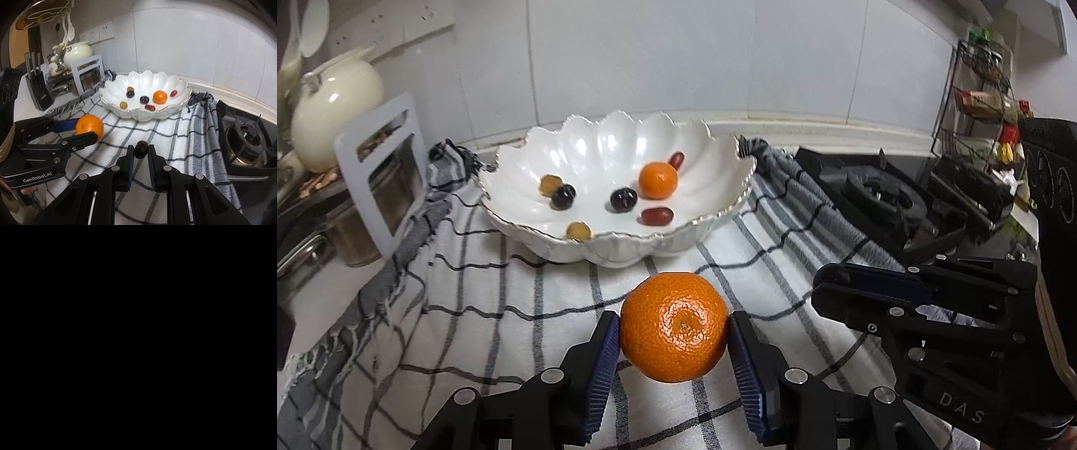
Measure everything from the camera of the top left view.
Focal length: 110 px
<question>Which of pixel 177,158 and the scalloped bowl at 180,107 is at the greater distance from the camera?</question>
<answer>scalloped bowl at 180,107</answer>
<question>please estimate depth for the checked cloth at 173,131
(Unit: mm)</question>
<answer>241</answer>
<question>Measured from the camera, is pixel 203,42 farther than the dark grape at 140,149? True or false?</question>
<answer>True</answer>
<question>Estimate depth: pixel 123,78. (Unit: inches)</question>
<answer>15</answer>
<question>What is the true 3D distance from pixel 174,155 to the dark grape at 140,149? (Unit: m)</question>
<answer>0.11</answer>
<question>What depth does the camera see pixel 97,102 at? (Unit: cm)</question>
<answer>38</answer>
